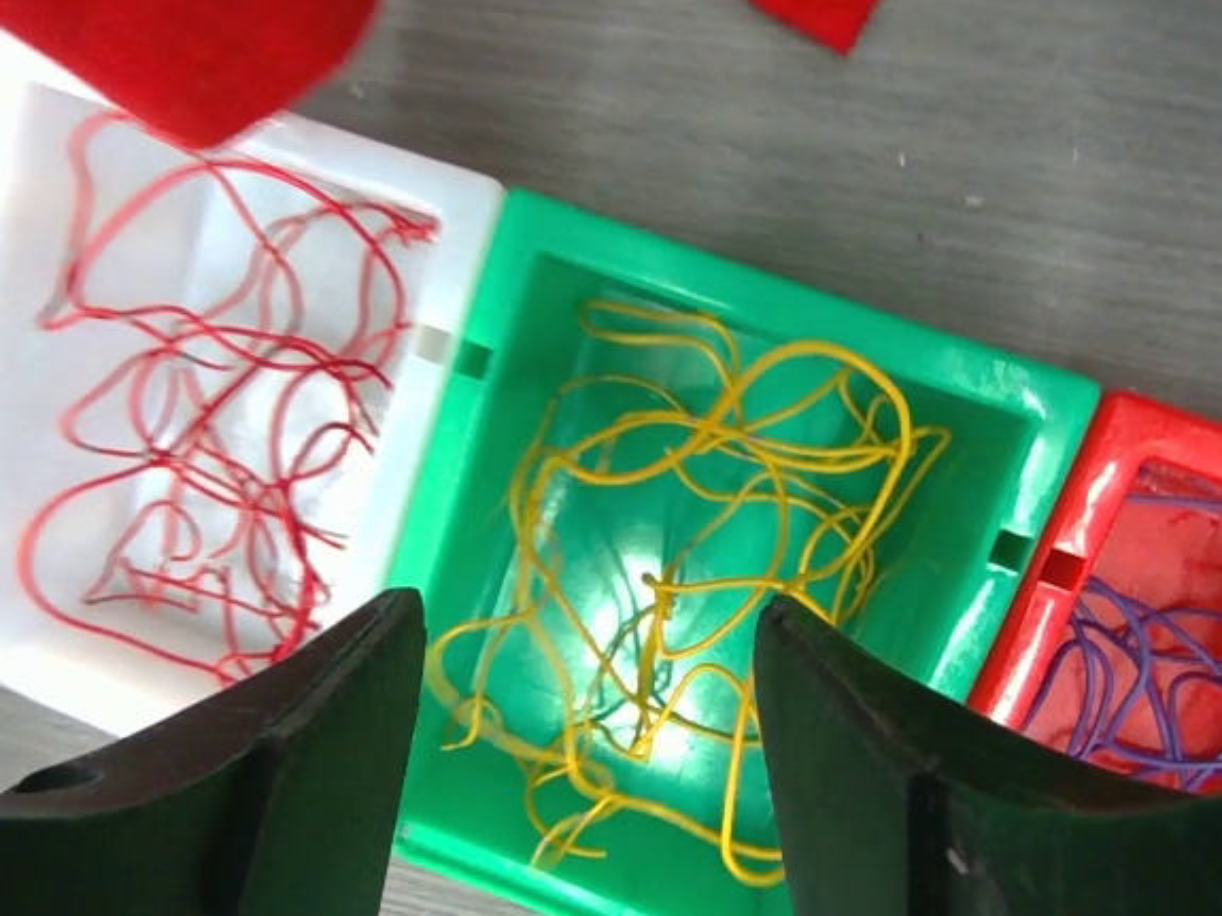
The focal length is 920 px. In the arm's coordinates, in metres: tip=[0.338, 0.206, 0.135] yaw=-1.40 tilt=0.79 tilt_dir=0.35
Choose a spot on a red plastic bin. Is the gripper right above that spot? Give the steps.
Red plastic bin: pixel (1159, 551)
Spot straight below the gripper: (657, 525)
Error right in the image ~ 0.132 m
Error up in the image ~ -0.004 m
Image right, in the arm's axes = (cos(yaw), sin(yaw)) = (cos(-1.40), sin(-1.40)) = (0.170, -0.985)
Image up, in the arm's axes = (-sin(yaw), cos(yaw)) = (0.985, 0.170)
Move = error right * image right + error up * image up = 0.132 * (0.170, -0.985) + (-0.004) * (0.985, 0.170) = (0.019, -0.131) m
New position = tip + move = (0.338, 0.206) + (0.019, -0.131) = (0.357, 0.075) m
Length of the move = sqrt(0.019**2 + (-0.131)**2) = 0.132 m
Lined up (within 0.02 m)? 0.132 >= 0.02, so no
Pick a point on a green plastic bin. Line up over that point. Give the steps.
Green plastic bin: pixel (659, 897)
Spot straight below the gripper: (657, 525)
Error right in the image ~ 0.005 m
Error up in the image ~ -0.096 m
Image right, in the arm's axes = (cos(yaw), sin(yaw)) = (cos(-1.40), sin(-1.40)) = (0.170, -0.985)
Image up, in the arm's axes = (-sin(yaw), cos(yaw)) = (0.985, 0.170)
Move = error right * image right + error up * image up = 0.005 * (0.170, -0.985) + (-0.096) * (0.985, 0.170) = (-0.094, -0.021) m
New position = tip + move = (0.338, 0.206) + (-0.094, -0.021) = (0.244, 0.185) m
Length of the move = sqrt((-0.094)**2 + (-0.021)**2) = 0.096 m
Lined up before moving (within 0.02 m)? 0.096 >= 0.02, so no
